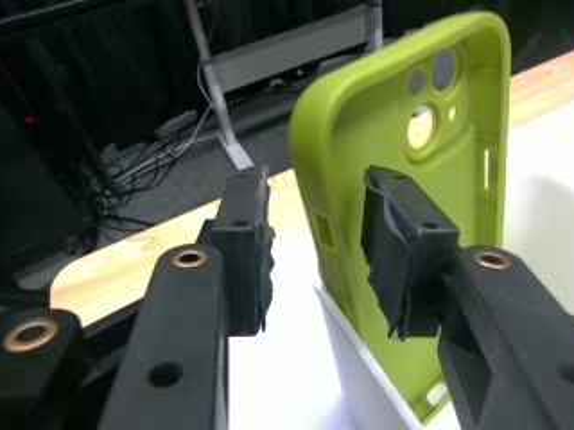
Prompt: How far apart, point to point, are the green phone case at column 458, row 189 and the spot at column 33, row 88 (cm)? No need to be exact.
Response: 131 centimeters

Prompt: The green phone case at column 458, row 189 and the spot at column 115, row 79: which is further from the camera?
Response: The spot at column 115, row 79

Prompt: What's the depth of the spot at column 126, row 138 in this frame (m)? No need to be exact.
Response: 1.85 meters

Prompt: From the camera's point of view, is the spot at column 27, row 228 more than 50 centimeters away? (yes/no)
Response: Yes

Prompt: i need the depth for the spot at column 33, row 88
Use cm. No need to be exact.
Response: 112 centimeters

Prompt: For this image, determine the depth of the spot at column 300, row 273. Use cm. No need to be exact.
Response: 26 centimeters

